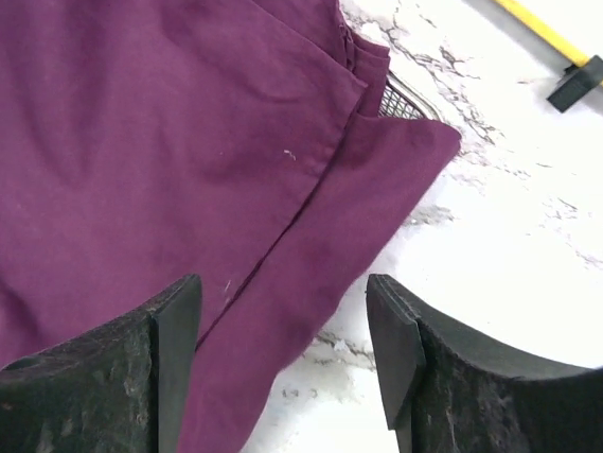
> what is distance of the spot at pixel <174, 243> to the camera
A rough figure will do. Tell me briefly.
Close to 25 centimeters.
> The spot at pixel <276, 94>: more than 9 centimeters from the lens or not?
Yes
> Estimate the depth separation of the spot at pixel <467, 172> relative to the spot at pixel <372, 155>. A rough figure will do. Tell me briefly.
Roughly 4 centimeters.
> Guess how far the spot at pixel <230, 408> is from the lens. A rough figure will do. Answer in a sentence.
It's 21 centimeters away.
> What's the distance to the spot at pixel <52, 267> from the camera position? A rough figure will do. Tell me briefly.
Looks like 26 centimeters.
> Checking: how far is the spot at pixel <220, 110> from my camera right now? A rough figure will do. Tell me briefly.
Estimated at 24 centimeters.
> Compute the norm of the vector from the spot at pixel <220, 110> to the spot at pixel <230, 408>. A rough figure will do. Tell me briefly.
Estimated: 16 centimeters.
